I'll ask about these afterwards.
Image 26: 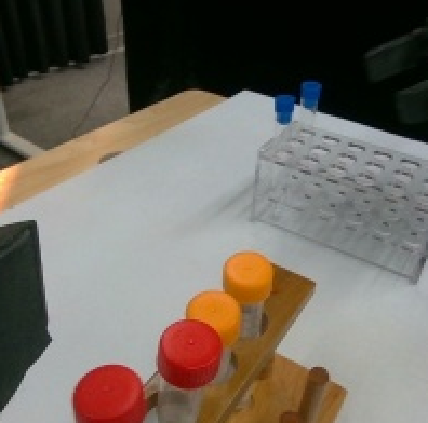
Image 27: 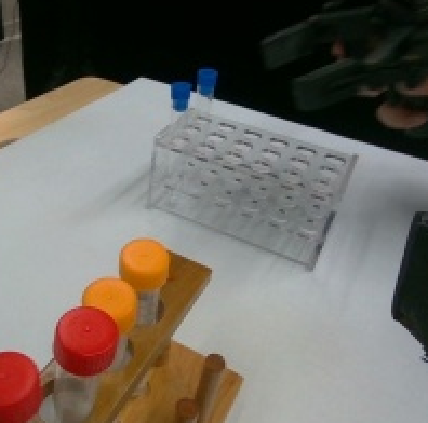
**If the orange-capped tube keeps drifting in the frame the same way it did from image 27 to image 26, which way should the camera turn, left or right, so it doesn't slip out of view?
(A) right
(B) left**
(A) right

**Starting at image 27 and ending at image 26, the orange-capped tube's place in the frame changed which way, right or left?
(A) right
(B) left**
(A) right

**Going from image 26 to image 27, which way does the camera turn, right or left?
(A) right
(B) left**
(A) right

